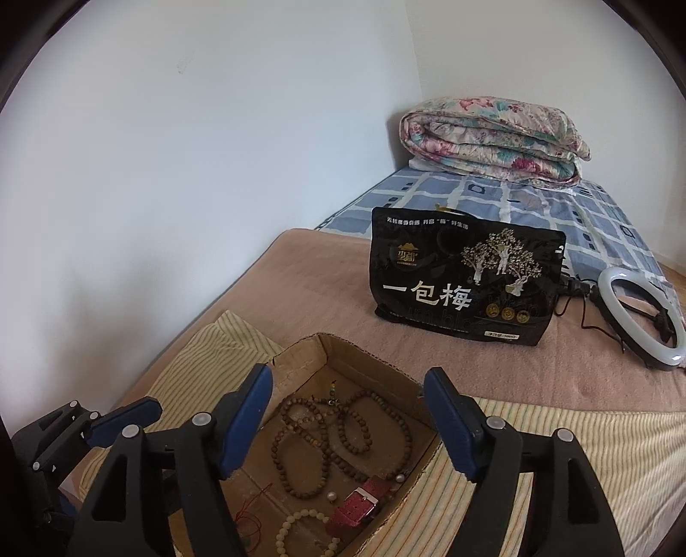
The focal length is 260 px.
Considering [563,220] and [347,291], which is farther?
[563,220]

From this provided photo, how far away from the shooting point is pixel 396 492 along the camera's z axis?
17.5 cm

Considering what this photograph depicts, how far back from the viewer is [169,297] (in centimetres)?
38.8

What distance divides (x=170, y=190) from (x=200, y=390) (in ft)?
1.035

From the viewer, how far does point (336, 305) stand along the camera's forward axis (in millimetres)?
400

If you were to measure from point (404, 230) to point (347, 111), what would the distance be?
0.590m

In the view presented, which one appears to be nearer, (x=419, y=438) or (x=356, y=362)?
(x=419, y=438)

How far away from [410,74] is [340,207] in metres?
0.895

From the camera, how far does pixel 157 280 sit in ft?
1.184

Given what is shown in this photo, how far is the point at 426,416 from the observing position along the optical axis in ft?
0.742

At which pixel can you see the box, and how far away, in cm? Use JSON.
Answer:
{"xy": [325, 342], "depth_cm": 28.3}

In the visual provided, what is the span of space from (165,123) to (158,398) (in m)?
0.431

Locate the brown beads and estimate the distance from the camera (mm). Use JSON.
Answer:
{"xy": [325, 436], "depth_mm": 240}

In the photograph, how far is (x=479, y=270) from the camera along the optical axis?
0.900 feet

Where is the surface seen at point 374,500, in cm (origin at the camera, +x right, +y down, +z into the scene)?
(2.1, 14.8, 14.9)

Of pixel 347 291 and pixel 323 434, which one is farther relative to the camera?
pixel 347 291

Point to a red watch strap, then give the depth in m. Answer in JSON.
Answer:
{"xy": [365, 504], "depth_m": 0.146}

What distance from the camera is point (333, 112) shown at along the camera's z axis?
59.8cm

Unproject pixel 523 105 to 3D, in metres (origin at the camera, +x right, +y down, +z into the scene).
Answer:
(0.618, -0.667, 0.570)

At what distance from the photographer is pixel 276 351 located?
0.341 metres

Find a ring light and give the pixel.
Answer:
[643, 317]
